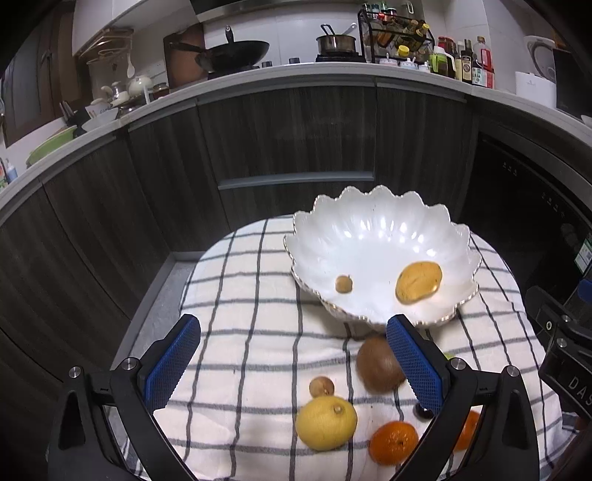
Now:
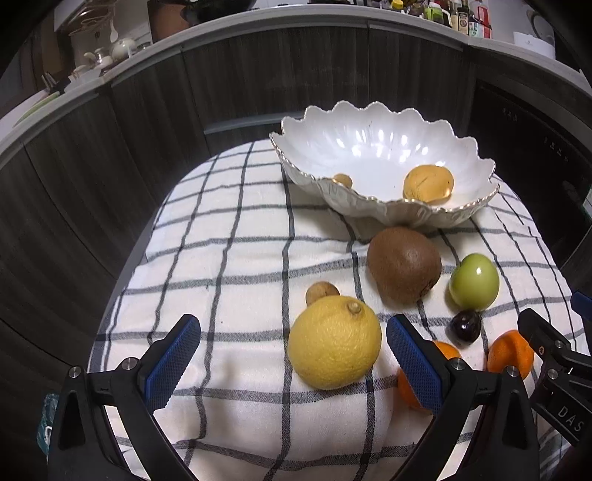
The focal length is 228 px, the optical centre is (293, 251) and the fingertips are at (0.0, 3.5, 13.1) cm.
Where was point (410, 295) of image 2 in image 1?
[385, 387]
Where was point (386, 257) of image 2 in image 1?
[369, 364]
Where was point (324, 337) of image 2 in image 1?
[318, 426]
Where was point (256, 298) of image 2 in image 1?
[272, 382]
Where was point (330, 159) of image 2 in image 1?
[337, 251]
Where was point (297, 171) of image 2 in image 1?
[304, 286]
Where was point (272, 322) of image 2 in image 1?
[284, 401]
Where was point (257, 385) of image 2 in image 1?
[273, 443]
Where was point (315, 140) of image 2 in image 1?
[324, 233]
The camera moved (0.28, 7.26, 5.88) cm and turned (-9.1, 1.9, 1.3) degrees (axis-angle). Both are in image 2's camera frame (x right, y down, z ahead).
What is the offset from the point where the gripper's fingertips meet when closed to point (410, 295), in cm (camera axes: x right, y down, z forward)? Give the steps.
In image 1: (385, 387)
Lens distortion: too large to triangulate
Depth by eye ≈ 14.6 cm
Right of the camera ≈ 8.4 cm
Down from the camera ≈ 3.1 cm
Offset = (right, down, depth) - fingertips = (8.4, 3.1, 14.6) - (0.0, 3.5, 13.1) = (8.4, -0.4, 1.5) cm
If I closed now, would that point be between the fingertips? no
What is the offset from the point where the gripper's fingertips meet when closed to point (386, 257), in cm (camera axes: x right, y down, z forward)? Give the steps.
In image 1: (369, 364)
Lens distortion: too large to triangulate
Depth by eye ≈ 15.4 cm
Right of the camera ≈ 6.7 cm
Down from the camera ≈ 0.5 cm
Offset = (right, down, depth) - fingertips = (6.7, 0.5, 15.4) - (0.0, 3.5, 13.1) = (6.7, -3.0, 2.3) cm
If I closed now, would that point be between the fingertips? no
